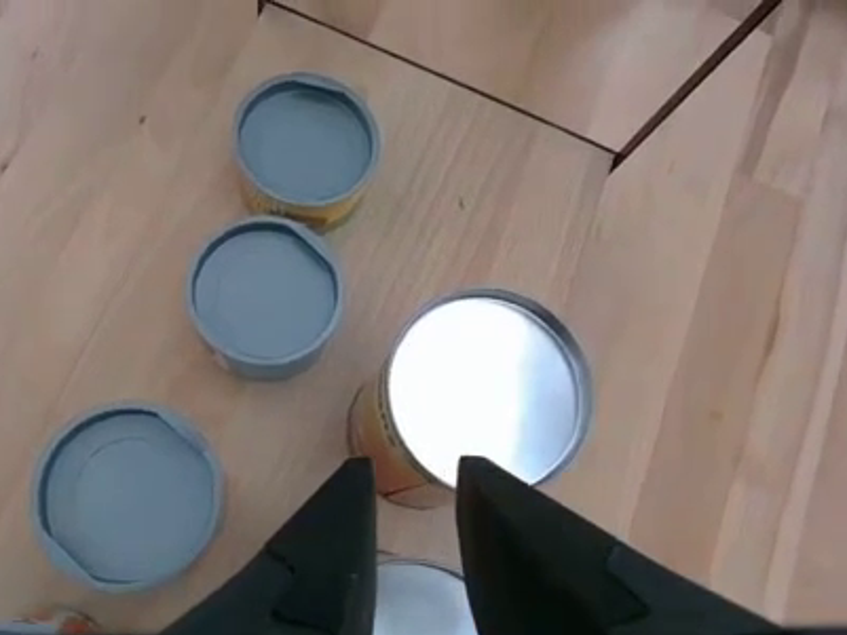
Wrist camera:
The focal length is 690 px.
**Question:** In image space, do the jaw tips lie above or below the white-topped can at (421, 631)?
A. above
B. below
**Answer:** A. above

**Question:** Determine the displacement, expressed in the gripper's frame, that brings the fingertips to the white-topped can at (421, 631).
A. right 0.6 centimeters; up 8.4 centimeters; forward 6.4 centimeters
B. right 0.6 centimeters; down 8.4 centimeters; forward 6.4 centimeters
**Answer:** B. right 0.6 centimeters; down 8.4 centimeters; forward 6.4 centimeters

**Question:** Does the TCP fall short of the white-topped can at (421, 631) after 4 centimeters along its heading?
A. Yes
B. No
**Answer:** A. Yes

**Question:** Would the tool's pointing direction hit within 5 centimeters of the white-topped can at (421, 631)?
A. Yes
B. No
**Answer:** B. No

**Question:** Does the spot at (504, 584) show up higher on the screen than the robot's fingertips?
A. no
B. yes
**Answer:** A. no

